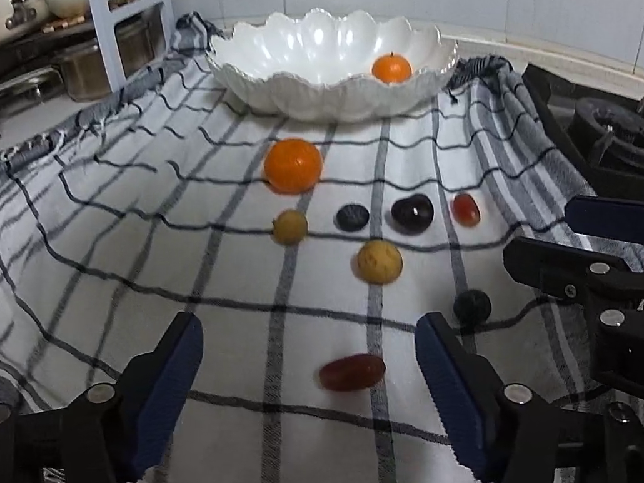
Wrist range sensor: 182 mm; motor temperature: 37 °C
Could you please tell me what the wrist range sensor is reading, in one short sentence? The wrist range sensor is reading 182 mm.
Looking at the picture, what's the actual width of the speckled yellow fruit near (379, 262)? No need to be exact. Something like 3 cm.
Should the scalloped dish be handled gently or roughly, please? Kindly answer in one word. Gently
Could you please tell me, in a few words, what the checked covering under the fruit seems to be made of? Woven fabric
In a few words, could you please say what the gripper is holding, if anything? Nothing at the moment
